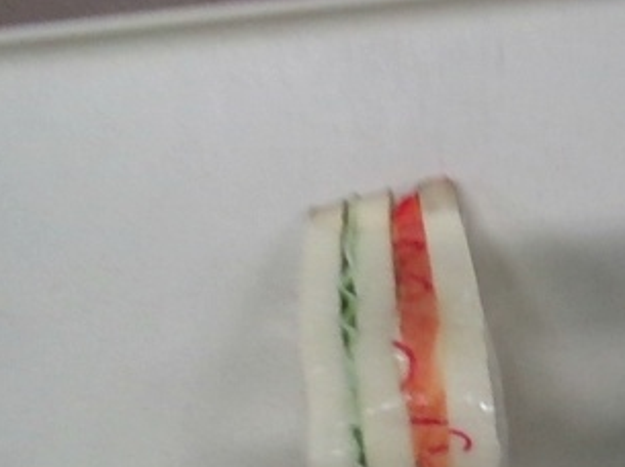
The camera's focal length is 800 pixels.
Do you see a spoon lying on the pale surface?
No, there's no spoon.
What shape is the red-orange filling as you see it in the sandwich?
A long, narrow strip
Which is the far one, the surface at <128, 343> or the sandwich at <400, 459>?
The surface at <128, 343>
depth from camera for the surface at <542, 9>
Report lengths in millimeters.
Roughly 236 millimetres
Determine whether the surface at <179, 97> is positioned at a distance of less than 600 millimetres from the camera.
Yes
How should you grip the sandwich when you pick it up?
Gently, without squashing the layers.
